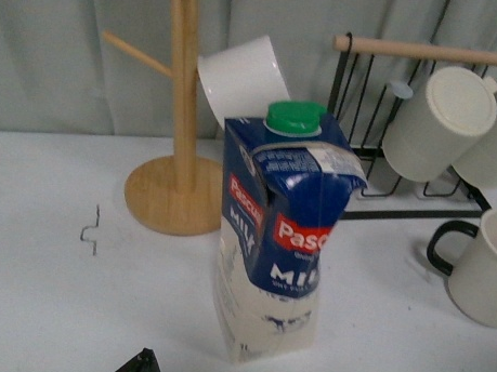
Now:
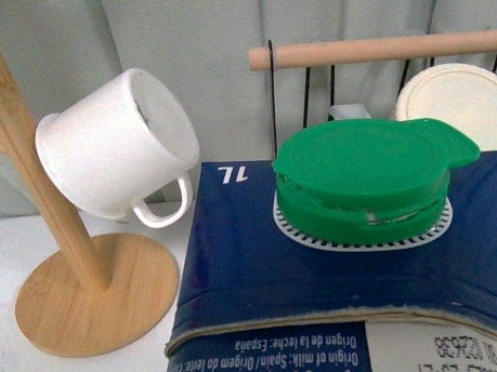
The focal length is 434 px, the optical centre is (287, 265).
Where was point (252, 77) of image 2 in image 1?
[315, 54]
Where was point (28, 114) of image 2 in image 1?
[197, 53]
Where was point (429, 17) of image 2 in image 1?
[433, 34]
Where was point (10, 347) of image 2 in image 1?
[123, 225]
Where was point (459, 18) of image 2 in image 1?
[453, 38]
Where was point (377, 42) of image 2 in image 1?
[413, 46]
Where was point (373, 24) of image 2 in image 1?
[400, 31]
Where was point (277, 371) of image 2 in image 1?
moved
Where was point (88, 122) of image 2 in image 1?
[241, 66]
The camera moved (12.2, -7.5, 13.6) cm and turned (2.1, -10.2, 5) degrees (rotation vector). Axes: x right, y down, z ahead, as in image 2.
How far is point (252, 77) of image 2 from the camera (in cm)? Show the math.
In image 1: (315, 54)
Lens distortion: small
With the camera's turn undone = (315, 54) rotated by (-2.1, 10.2, -5) degrees = (375, 64)
Disparity in x = 375 - 252 = 123 px
Pixels from centre = 375 - 287 = 88 px
Depth = (focal length * move right - pixels from centre * move ahead) / disparity = (434 * 12.2 - 88 * 13.6) / 123 = (5294.8 - 1196.8) / 123 = 4098 / 123 = 33.3 cm
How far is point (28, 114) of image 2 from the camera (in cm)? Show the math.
In image 1: (197, 53)
Lens distortion: small
With the camera's turn undone = (197, 53) rotated by (-2.1, 10.2, -5) degrees = (260, 82)
Disparity in x = 260 - 28 = 232 px
Pixels from centre = 260 - 287 = -27 px
Depth = (focal length * move right - pixels from centre * move ahead) / disparity = (434 * 12.2 - (-27) * 13.6) / 232 = (5294.8 - (-367.2)) / 232 = 5662 / 232 = 24.4 cm
